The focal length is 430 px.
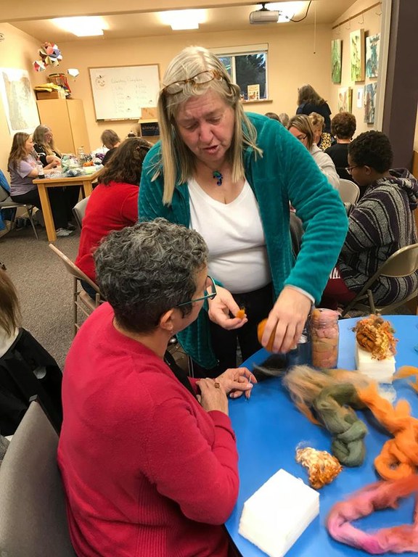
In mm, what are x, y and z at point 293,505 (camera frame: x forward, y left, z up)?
(807, -160, -429)

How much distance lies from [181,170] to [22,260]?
171 inches

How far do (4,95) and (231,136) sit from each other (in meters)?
6.43

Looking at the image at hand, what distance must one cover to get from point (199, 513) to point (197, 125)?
959 mm

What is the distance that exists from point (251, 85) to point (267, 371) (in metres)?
8.88

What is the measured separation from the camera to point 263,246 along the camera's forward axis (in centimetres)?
142

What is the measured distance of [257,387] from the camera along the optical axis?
123 cm

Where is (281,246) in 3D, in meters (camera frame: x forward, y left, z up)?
(1.36, -0.23, 0.10)

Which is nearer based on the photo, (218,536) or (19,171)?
(218,536)

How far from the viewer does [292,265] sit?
1.47 meters

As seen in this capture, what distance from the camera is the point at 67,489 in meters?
0.95

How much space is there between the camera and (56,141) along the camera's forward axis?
798cm

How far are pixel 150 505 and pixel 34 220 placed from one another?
6534mm

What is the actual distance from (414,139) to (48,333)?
3.88 m

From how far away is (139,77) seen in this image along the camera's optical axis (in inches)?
347

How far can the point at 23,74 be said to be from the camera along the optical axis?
7.25 m

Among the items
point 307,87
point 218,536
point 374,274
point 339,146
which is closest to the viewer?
point 218,536

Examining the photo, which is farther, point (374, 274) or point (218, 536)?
point (374, 274)

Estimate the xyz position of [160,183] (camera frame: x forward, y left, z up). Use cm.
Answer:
(134, 15, 30)

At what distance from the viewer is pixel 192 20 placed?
287 inches

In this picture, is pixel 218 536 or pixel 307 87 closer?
pixel 218 536

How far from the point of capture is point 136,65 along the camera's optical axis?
8.72m

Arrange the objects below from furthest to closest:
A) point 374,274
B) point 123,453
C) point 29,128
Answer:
point 29,128 → point 374,274 → point 123,453
